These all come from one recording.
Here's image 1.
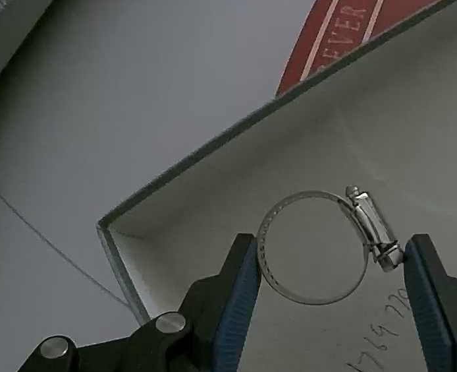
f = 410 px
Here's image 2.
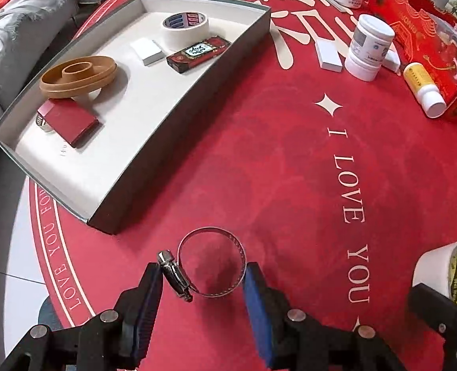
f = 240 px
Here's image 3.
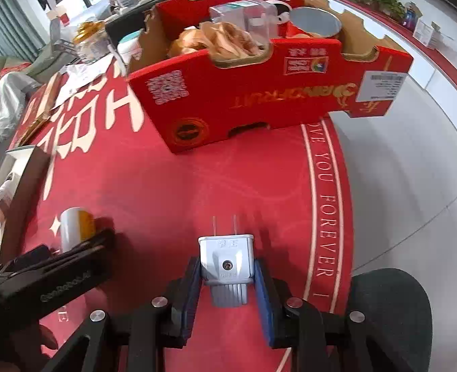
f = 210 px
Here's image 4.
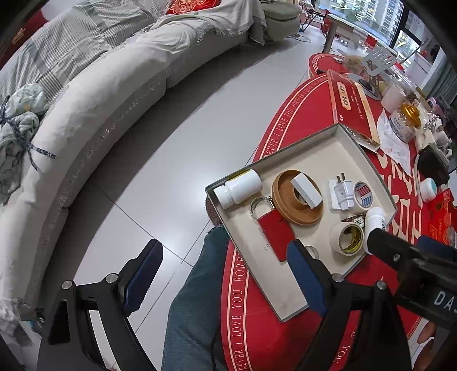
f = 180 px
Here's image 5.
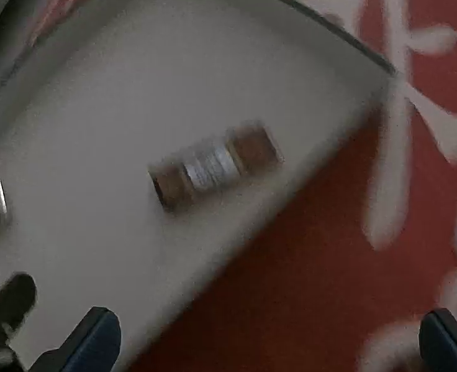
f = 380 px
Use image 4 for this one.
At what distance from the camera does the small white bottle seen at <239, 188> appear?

0.223 meters

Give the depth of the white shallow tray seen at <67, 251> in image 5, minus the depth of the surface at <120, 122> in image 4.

-0.386 meters

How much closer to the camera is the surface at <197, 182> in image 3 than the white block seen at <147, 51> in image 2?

0.048 meters

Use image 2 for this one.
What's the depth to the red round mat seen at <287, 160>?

0.177 meters

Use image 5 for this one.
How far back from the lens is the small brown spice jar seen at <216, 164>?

0.196 meters

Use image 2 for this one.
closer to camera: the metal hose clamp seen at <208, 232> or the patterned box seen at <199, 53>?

The metal hose clamp

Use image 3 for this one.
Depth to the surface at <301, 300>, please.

0.074 meters

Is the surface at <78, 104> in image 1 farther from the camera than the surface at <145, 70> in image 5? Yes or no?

Yes

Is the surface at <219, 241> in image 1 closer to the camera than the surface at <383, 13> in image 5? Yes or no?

Yes

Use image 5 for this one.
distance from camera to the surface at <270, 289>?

0.184 meters

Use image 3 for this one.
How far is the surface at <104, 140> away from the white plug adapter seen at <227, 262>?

0.208 meters

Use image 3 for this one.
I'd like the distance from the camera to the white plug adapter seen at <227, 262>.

0.109 meters

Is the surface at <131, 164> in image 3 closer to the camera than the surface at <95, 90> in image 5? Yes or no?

Yes

